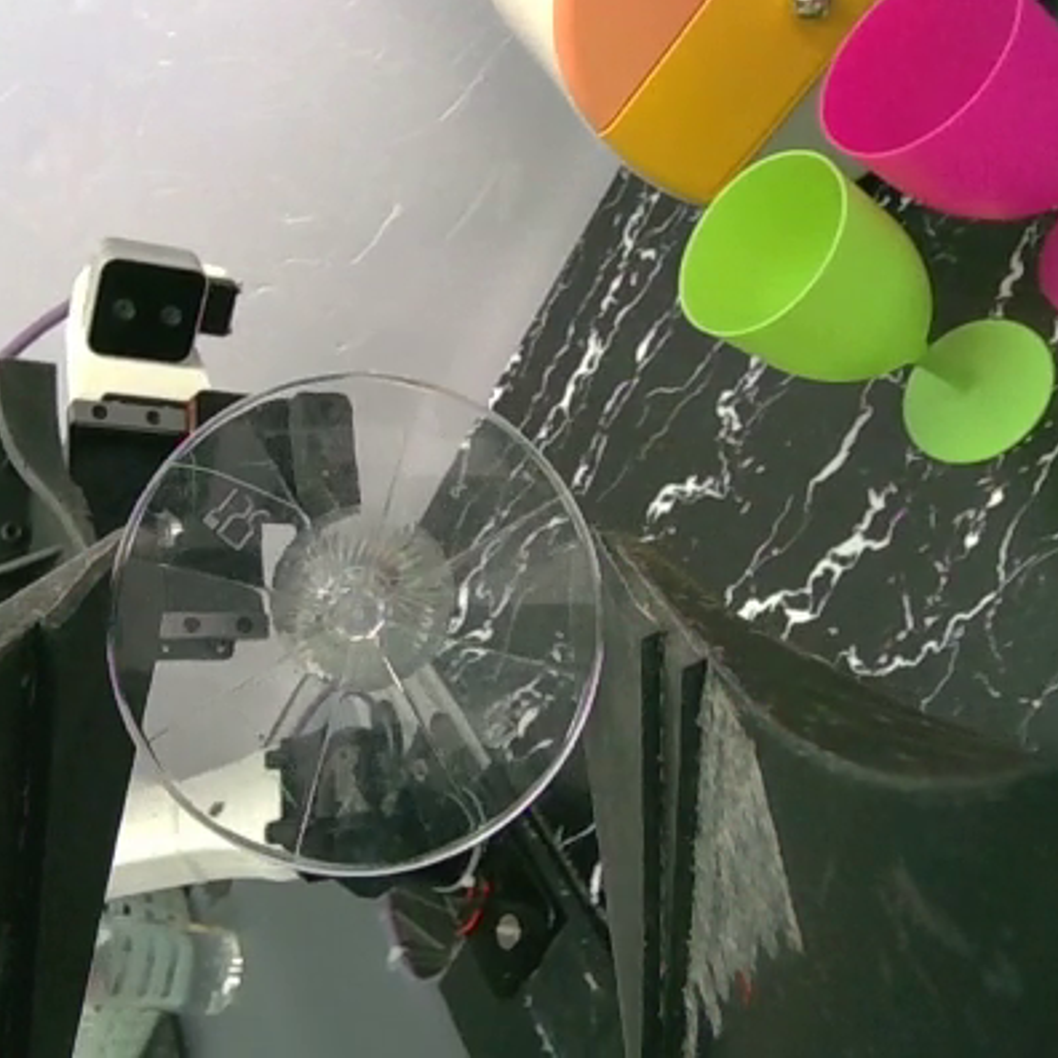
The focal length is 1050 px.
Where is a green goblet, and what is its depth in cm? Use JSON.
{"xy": [826, 321], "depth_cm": 41.0}
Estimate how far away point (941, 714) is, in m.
0.47
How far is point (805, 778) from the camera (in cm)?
7.1
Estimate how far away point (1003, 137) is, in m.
0.38
